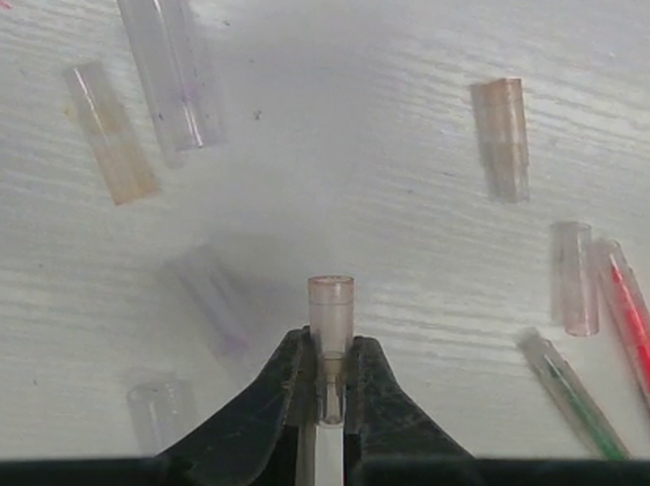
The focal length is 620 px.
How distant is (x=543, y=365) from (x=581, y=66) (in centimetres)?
8.8

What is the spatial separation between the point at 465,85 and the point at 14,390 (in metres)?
0.15

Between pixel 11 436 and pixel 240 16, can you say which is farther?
pixel 11 436

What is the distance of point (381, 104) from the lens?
0.16 metres

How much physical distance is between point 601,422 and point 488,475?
0.600 feet

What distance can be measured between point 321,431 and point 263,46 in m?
0.11

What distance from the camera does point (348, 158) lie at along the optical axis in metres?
0.16

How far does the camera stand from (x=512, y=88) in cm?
16.2

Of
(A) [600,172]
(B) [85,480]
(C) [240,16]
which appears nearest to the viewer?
(B) [85,480]

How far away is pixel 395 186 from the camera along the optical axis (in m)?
0.17

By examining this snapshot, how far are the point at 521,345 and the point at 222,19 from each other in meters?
0.12

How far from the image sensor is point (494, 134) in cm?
16.6

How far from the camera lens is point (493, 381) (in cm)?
18.6

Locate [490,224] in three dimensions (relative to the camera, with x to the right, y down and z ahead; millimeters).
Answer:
(47, -5, 172)

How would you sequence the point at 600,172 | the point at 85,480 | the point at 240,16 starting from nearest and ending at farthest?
the point at 85,480
the point at 240,16
the point at 600,172

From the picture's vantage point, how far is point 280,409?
0.10 metres

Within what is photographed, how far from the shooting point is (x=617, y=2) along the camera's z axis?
0.16 m

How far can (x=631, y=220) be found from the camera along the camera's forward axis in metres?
0.18

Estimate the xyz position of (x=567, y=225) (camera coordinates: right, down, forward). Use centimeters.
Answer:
(7.0, -0.5, 17.5)

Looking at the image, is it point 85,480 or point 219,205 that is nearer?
point 85,480

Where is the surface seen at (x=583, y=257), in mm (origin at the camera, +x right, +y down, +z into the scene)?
(76, 4, 178)

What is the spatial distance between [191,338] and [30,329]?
0.137 ft

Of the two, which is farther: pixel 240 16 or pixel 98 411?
pixel 98 411
